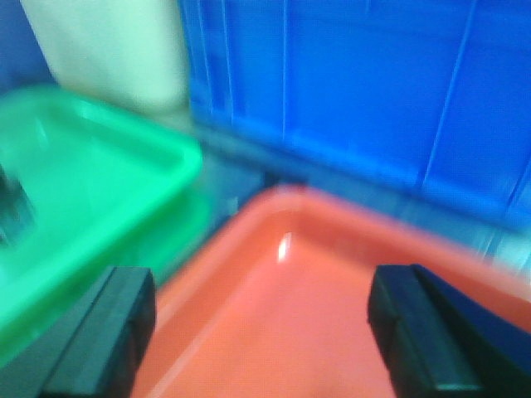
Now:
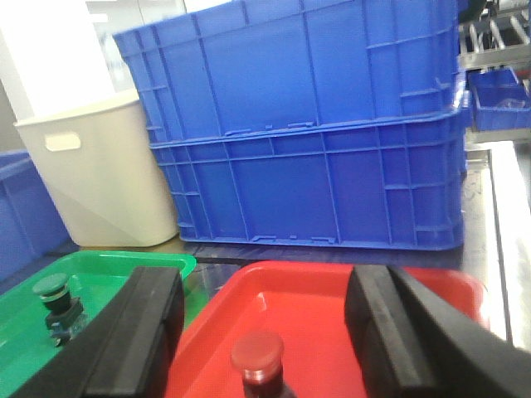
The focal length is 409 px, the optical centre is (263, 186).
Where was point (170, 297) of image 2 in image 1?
on the gripper
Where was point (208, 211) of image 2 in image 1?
[236, 82]
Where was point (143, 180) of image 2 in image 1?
[148, 9]
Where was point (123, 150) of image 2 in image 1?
out of view
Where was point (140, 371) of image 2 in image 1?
on the gripper
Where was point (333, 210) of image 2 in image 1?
[434, 137]
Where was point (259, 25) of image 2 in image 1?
out of view
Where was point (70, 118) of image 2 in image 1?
out of view
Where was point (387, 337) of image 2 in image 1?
on the gripper
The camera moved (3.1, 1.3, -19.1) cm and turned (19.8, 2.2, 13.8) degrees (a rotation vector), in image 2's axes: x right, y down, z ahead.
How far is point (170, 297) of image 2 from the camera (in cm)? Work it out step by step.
In image 1: it moves with the camera, so can't triangulate
Depth by eye ≈ 9.8 cm
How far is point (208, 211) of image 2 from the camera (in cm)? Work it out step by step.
In image 1: (236, 82)
Lens distortion: small
With the camera's turn undone = (236, 82) rotated by (-19.8, -2.2, -13.8) degrees = (214, 235)
Disparity in y = 235 − 211 = 24 px
Pixels from centre = 235 − 186 = 49 px
Depth = (focal length × move down − pixels from centre × move ahead) / disparity = (409 × 1.3 − 49 × (-19.1)) / 24 = (531.7 − (-935.9)) / 24 = 1467.6 / 24 = 61.1 cm
